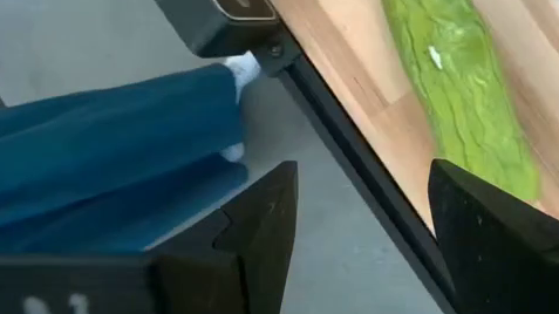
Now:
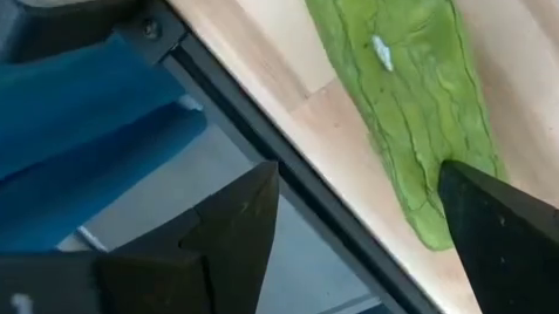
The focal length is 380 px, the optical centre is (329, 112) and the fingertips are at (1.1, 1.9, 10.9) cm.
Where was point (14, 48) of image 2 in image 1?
[208, 44]
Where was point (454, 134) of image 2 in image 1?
[486, 119]
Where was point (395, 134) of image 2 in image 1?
[443, 115]
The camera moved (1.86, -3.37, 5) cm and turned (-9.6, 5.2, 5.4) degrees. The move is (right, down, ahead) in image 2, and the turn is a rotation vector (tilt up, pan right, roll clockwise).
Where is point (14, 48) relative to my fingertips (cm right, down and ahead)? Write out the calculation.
Same point in image 1: (208, 44)
Lens distortion: small
Corrected for the turn = (208, 44) rotated by (9.6, -5.2, -5.4) degrees = (153, -13)
Parallax in x = 153 - 14 = 139 px
Pixels from centre = 153 - 329 = -176 px
Depth = (focal length * move right - pixels from centre * move ahead) / parallax = (380 * 1.86 - (-176) * 5) / 139 = (706.8 - (-880)) / 139 = 1586.8 / 139 = 11.4 cm
Right of the camera: about -9.6 cm
Down from the camera: about -2.0 cm
Offset = (right, down, depth) - fingertips = (-9.6, -2.0, 11.4) - (1.1, 1.9, 10.9) = (-10.7, -3.9, 0.5) cm
Between the fingers? no
